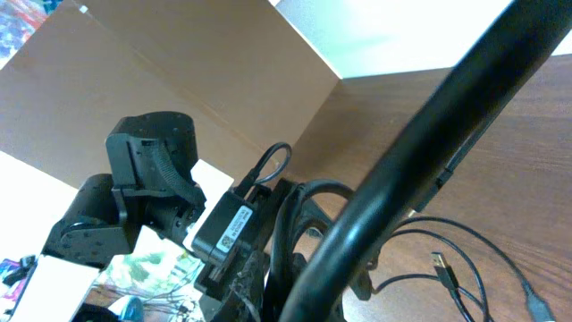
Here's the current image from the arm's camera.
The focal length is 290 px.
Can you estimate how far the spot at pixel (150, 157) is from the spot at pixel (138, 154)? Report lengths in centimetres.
1.0 centimetres

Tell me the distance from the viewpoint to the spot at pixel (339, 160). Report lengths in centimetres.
84.7 centimetres

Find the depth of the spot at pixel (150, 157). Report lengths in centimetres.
23.8 centimetres

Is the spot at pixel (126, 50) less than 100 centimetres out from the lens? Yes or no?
yes

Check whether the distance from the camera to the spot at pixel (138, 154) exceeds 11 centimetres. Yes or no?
yes

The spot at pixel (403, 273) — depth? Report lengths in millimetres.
526 millimetres

